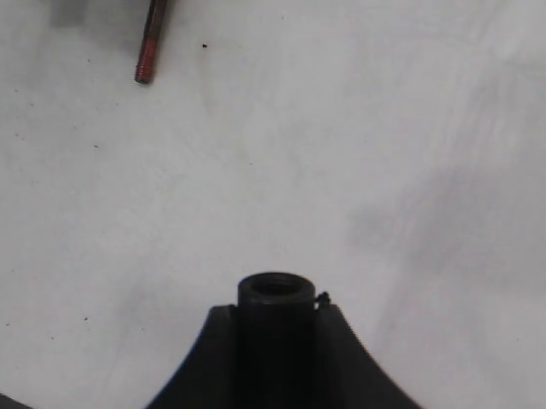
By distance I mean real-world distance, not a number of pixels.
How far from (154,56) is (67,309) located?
16.8 centimetres

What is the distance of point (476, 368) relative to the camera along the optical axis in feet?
0.95

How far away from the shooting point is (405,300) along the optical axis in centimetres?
29.5

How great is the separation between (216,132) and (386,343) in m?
0.17

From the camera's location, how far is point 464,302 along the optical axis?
0.962 feet

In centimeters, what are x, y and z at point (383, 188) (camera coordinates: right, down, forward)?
(6.8, -1.0, 30.0)

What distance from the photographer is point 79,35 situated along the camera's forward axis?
12.39 inches

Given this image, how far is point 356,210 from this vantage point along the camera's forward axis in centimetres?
30.0

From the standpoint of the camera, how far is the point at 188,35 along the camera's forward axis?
311mm

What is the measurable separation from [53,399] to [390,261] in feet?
0.73

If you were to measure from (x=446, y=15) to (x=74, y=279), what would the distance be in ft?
0.93

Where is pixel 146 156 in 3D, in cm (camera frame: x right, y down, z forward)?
(-8.0, -3.1, 30.8)

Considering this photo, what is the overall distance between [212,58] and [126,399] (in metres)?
0.22

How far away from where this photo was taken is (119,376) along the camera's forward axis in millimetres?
301

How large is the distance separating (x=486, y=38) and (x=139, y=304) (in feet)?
0.89

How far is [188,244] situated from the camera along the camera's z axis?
0.996 ft

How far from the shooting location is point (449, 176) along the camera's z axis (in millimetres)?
298

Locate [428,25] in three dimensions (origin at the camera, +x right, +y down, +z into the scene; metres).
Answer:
(0.097, -0.112, 0.304)
